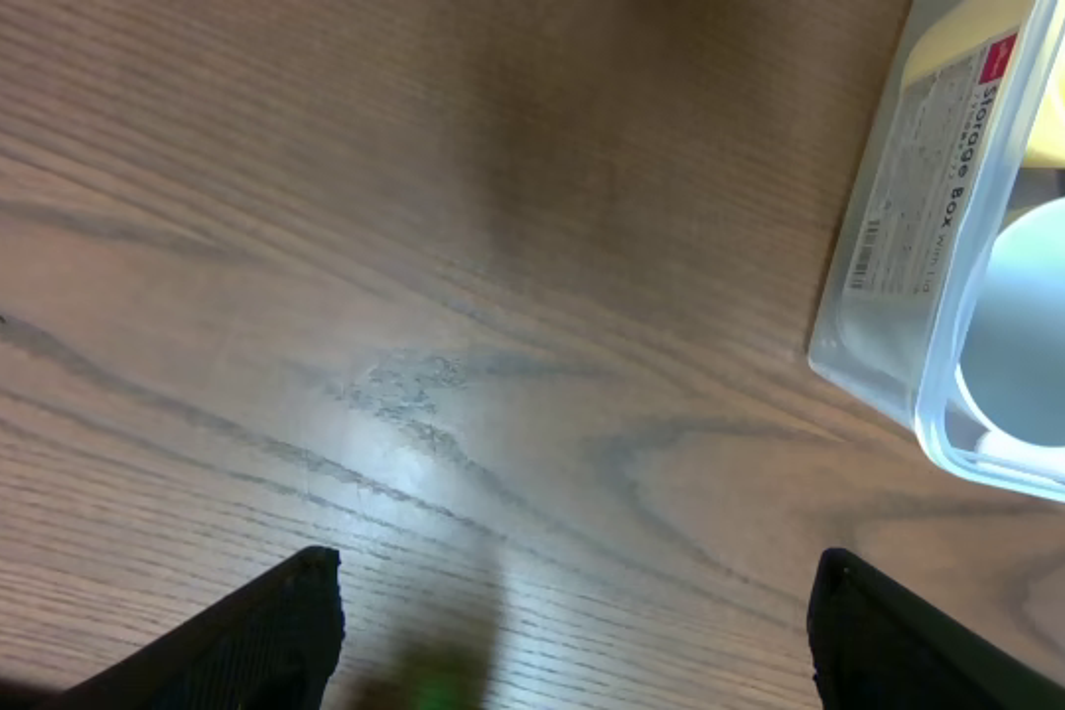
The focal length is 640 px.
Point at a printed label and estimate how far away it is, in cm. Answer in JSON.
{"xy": [927, 170], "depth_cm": 20.0}
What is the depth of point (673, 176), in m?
0.25
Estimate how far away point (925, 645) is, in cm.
6.5
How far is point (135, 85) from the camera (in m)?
0.23
